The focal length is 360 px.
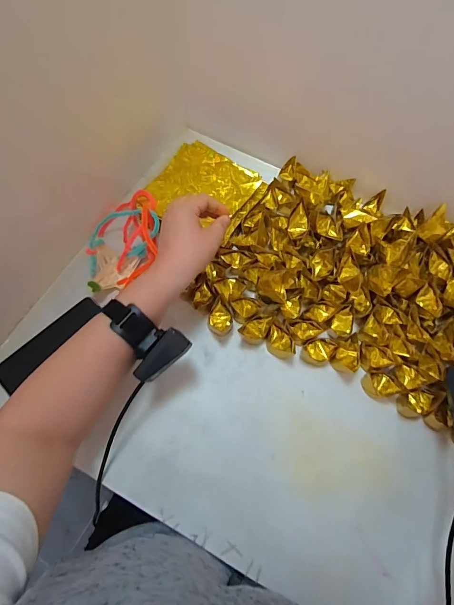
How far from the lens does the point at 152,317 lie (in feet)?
1.37

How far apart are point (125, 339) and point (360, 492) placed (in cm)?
35.2

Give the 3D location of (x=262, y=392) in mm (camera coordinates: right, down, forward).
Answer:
(50, 124, 504)

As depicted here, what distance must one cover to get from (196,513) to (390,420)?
28.2 cm

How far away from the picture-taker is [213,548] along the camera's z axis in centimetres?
43.0

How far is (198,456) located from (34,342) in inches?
10.80

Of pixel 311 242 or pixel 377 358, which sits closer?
pixel 377 358

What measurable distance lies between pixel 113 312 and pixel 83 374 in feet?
0.24

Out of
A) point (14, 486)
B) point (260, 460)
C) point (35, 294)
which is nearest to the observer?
point (14, 486)

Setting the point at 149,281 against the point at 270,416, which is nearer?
the point at 149,281

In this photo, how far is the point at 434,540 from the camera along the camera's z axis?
1.457 feet

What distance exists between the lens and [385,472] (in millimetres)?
473

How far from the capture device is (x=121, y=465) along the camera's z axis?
458 millimetres

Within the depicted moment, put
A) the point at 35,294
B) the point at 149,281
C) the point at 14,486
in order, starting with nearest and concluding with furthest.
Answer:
the point at 14,486 → the point at 149,281 → the point at 35,294

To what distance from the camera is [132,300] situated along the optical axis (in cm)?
40.9

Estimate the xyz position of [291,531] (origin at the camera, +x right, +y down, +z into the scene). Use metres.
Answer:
(0.078, 0.278, 0.441)

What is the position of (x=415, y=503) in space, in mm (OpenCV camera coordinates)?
(240, 256, 462)

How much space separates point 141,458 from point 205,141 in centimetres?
52.0

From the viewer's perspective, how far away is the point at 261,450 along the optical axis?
47.7cm

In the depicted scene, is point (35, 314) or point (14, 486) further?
point (35, 314)

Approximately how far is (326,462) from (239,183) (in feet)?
1.40

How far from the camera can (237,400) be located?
49.7cm

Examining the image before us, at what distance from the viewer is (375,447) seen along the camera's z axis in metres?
0.48
